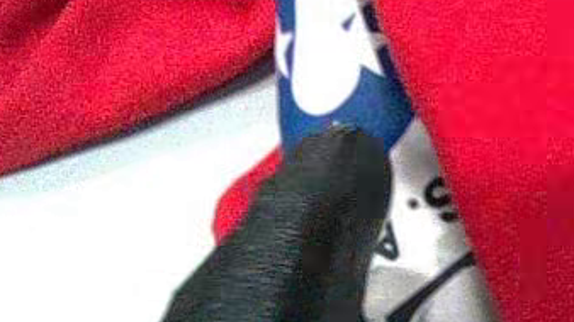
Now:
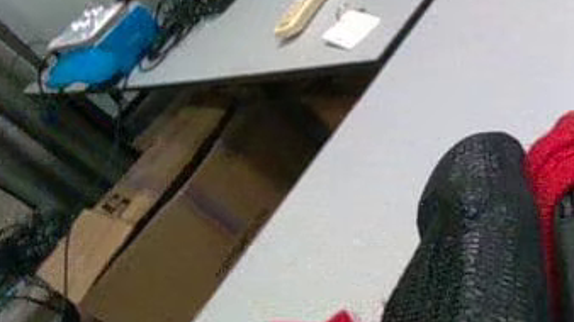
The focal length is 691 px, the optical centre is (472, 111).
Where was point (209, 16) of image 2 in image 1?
out of view
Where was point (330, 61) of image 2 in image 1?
out of view
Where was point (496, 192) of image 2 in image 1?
on the gripper
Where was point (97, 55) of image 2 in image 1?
out of view
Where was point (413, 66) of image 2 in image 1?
out of view
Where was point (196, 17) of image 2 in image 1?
out of view
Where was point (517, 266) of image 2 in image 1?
on the gripper
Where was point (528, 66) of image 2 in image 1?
out of view
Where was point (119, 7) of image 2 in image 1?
out of view
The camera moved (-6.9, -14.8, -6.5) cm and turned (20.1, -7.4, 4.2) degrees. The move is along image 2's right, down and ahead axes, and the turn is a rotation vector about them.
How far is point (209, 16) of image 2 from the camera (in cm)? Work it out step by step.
Same point in image 1: out of view, so can't triangulate
Depth ≈ 126.7 cm
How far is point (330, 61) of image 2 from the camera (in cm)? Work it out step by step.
Same point in image 1: out of view, so can't triangulate
Depth ≈ 79.8 cm
